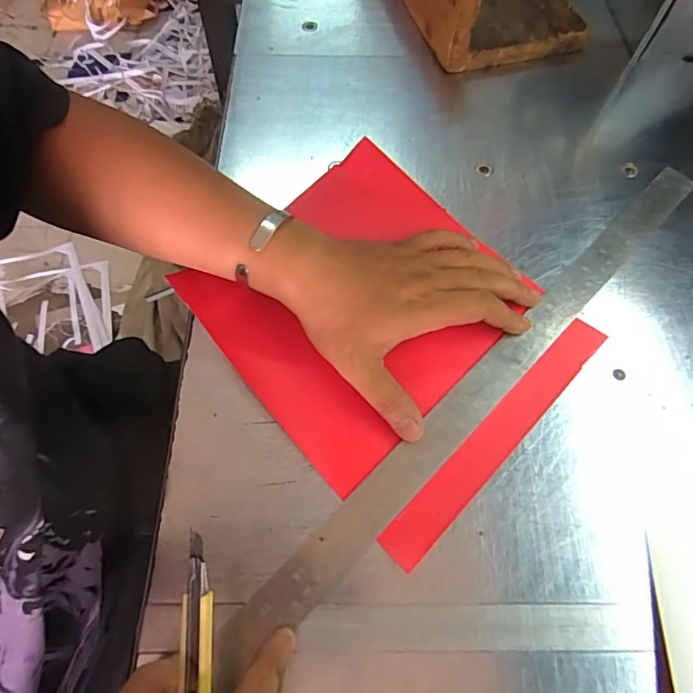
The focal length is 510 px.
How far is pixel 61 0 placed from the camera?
1480 mm

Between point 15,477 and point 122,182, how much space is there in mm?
180

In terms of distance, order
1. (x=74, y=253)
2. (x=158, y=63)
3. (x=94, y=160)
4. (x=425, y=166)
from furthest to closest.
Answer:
(x=158, y=63) > (x=74, y=253) > (x=425, y=166) > (x=94, y=160)

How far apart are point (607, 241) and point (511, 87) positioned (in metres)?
0.20

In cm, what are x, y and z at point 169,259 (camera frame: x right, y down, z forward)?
(-12.6, -6.5, 35.4)

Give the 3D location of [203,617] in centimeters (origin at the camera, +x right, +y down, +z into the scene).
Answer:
(-6.9, 12.5, 26.6)

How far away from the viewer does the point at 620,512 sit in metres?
0.35

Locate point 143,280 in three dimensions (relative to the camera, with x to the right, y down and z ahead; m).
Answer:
(-0.424, -0.146, 1.038)

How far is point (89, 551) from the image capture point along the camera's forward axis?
0.33 metres

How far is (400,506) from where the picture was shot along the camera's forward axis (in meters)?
0.34

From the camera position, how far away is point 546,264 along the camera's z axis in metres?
0.41

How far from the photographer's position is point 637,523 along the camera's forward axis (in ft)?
1.14

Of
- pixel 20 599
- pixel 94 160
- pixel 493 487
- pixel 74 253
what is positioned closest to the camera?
pixel 20 599

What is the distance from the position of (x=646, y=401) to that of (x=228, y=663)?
312 millimetres

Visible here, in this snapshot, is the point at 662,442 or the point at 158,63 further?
the point at 158,63

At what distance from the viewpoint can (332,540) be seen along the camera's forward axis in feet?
1.10

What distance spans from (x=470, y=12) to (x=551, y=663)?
1.606ft

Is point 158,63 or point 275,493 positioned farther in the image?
point 158,63

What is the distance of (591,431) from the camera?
362 mm

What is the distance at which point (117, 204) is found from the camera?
318 mm

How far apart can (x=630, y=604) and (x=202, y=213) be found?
35.6 cm

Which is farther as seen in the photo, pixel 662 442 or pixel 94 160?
pixel 662 442
